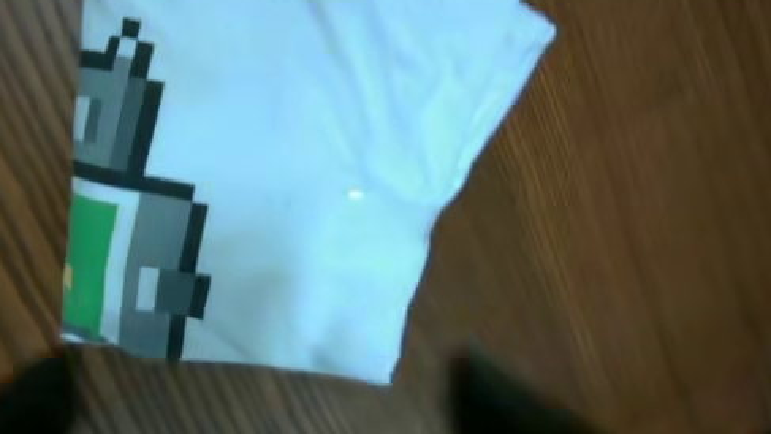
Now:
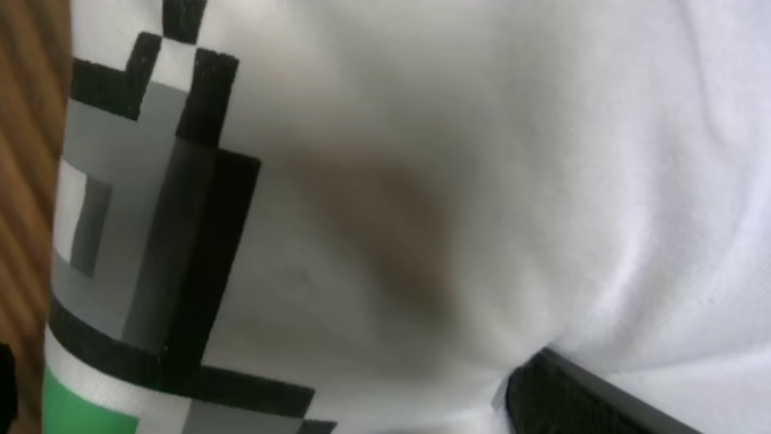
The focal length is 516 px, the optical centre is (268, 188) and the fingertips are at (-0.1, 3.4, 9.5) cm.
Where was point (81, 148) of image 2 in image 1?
[87, 85]
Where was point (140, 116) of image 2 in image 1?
[113, 69]
